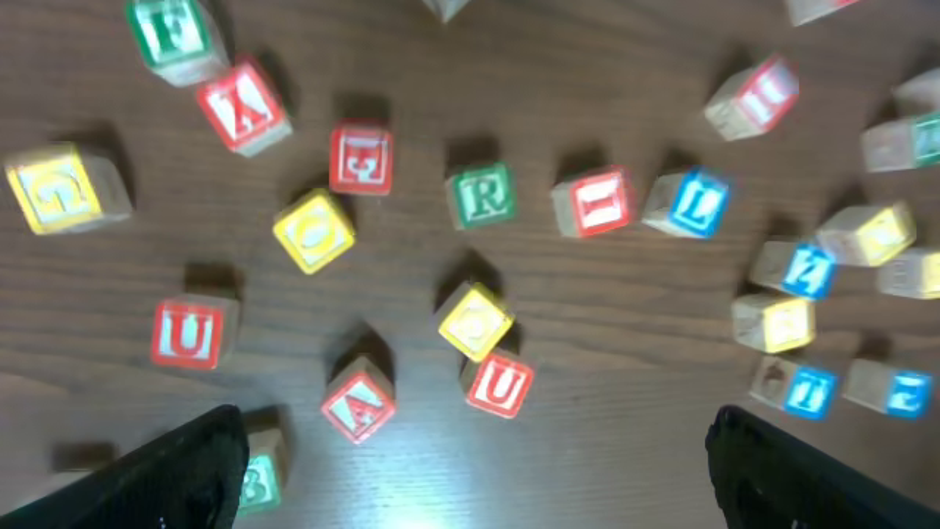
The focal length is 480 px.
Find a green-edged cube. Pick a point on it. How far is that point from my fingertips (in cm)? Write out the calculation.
Where the fingertips would meet: at (468, 434), depth ≈ 9.5 cm
Green-edged cube: at (481, 185), depth ≈ 25.2 cm
Forward = object depth − fingertip depth = 25.2 − 9.5 = 15.7 cm
Right of the fingertips ≈ 0.5 cm
Down from the fingertips ≈ -7.5 cm
Straight-line distance = √(forward² + right² + down²) = √(15.7² + 0.5² + (-7.5)²) = 17.4 cm
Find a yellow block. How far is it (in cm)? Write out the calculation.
Pixel: (478, 322)
Opposite edges: (457, 346), (495, 302)
Apparent size = √((495 − 457)² + (346 − 302)²) = 58 px
Actual size ≈ 3.2 cm
Depth = focal length × actual size ÷ apparent size = 480 × 3.2 ÷ 58 = 26.5 cm
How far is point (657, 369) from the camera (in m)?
0.32
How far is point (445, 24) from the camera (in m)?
0.27
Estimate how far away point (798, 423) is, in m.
0.35
